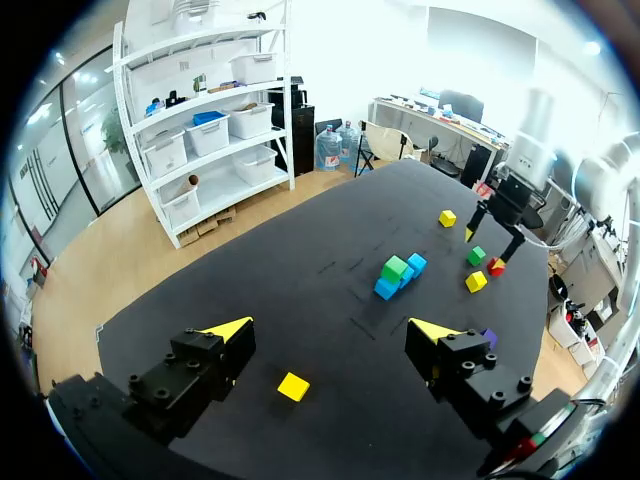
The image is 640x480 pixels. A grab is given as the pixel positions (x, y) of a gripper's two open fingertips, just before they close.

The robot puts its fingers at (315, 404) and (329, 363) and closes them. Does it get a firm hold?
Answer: No

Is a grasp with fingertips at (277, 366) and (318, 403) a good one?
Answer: Yes

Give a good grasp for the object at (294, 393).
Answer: [[278, 378], [312, 397]]

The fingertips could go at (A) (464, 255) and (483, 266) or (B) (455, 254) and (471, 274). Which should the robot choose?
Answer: A

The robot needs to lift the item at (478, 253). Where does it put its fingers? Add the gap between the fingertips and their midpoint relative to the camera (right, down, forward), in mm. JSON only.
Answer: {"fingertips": [[468, 249], [483, 268]], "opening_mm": 59, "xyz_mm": [339, 33, 404]}

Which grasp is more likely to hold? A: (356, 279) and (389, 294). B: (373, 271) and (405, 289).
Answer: B

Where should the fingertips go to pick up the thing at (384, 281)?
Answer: [[377, 269], [403, 288]]

